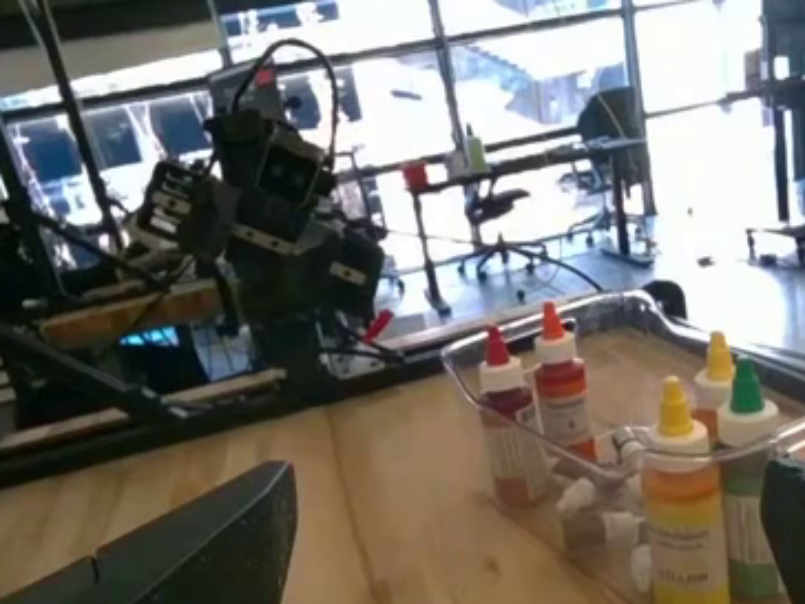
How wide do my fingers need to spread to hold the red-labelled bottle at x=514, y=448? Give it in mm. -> 36
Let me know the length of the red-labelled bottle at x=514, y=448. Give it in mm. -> 122
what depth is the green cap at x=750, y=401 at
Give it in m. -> 0.334
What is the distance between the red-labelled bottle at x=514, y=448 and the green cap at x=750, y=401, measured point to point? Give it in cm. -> 18.0
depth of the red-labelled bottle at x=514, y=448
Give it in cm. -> 47.7
